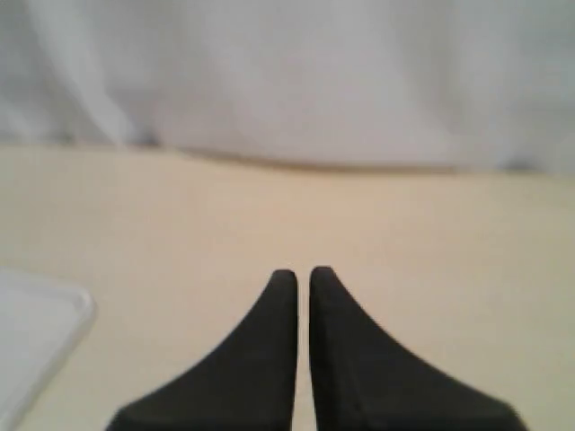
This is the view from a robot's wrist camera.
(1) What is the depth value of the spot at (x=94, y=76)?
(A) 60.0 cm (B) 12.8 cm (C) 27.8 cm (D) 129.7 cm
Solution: (A) 60.0 cm
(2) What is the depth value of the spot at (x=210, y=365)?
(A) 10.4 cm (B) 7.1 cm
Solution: (B) 7.1 cm
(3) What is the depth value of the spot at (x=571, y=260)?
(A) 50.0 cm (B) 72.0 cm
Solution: (A) 50.0 cm
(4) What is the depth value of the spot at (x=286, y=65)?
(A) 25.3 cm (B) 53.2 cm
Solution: (B) 53.2 cm
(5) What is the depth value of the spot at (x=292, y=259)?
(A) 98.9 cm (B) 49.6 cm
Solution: (B) 49.6 cm
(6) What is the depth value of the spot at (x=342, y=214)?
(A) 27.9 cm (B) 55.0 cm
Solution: (B) 55.0 cm
